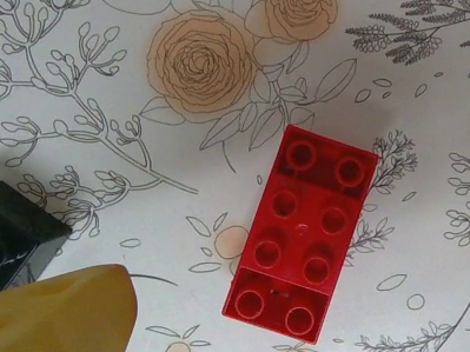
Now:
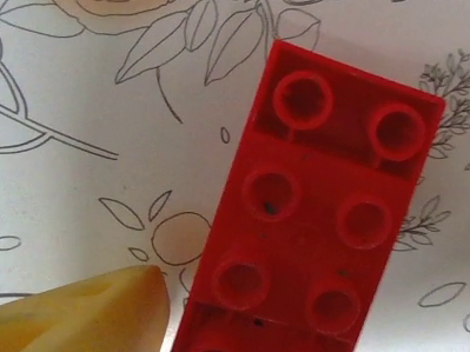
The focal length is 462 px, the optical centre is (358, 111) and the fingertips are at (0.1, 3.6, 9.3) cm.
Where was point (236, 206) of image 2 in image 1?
[265, 211]
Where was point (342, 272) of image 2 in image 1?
[322, 250]
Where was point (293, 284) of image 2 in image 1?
[296, 257]
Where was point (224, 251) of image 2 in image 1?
[258, 236]
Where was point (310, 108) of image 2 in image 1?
[304, 159]
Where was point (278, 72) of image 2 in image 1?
[288, 141]
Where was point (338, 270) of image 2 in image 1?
[320, 249]
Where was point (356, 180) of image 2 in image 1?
[330, 198]
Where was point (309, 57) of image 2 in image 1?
[304, 133]
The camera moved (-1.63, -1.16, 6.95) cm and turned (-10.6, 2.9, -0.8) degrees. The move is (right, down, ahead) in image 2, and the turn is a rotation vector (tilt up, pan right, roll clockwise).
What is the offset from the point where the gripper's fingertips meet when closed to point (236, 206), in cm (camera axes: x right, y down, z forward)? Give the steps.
Same point in image 1: (265, 211)
Lens distortion: small
With the camera's turn undone = (265, 211) rotated by (10.6, -2.9, 0.8) degrees = (242, 123)
Parallax in y = 123 - 206 = -83 px
Pixels from centre = 123 - 111 = 12 px
Depth = (focal length × move down - pixels from centre × move ahead) / parallax = (462 × (-1.16) - 12 × 6.95) / (-83) = (-535.92 - 83.4) / (-83) = -619.32 / (-83) = 7.5 cm
Right of the camera = (x - centre x) × depth / focal length = (236 - 358) × 7.5 / 462 = -2.0 cm
Down from the camera = (y - centre y) × depth / focal length = (206 - 111) × 7.5 / 462 = 1.5 cm
Offset = (right, down, depth) - fingertips = (-2.0, 1.5, 7.5) - (0.1, 3.6, 9.3) = (-2.1, -2.1, -1.8) cm
Would closing now pinch that exact spot? no
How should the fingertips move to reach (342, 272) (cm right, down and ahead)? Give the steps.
Same point in image 1: (322, 250)
Lens distortion: small
With the camera's turn undone = (322, 250) rotated by (10.6, -2.9, 0.8) degrees = (299, 161)
Parallax in y = 161 - 272 = -111 px
Pixels from centre = 161 - 111 = 50 px
Depth = (focal length × move down - pixels from centre × move ahead) / parallax = (462 × (-1.16) - 50 × 6.95) / (-111) = (-535.92 - 347.5) / (-111) = -883.42 / (-111) = 8.0 cm
Right of the camera = (x - centre x) × depth / focal length = (342 - 358) × 8.0 / 462 = -0.3 cm
Down from the camera = (y - centre y) × depth / focal length = (272 - 111) × 8.0 / 462 = 2.8 cm
Offset = (right, down, depth) - fingertips = (-0.3, 2.8, 8.0) - (0.1, 3.6, 9.3) = (-0.4, -0.8, -1.3) cm
Would closing now pinch that exact spot? maybe
